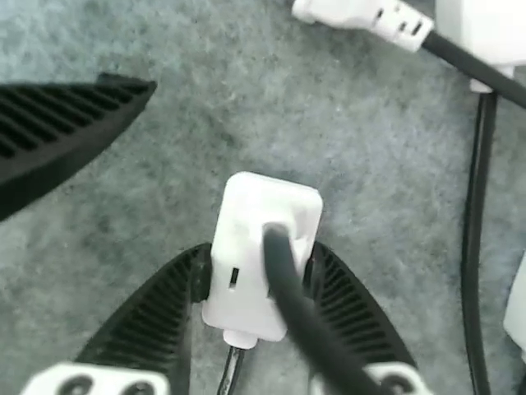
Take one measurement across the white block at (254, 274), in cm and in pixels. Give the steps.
Real span ≈ 5.6 cm
Opposite edges: (237, 346), (278, 178)
Span in the image = √((278 - 237)² + (346 - 178)²) = 173 px
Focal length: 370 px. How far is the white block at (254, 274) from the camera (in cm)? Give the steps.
Distance = focal length × real span / span in the image = 370 × 5.6 / 173 = 12.0 cm
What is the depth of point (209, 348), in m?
0.14
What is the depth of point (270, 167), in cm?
12.7
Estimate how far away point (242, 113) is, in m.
0.12
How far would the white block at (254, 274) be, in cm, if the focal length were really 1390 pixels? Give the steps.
Distance = focal length × real span / span in the image = 1390 × 5.6 / 173 = 45.0 cm
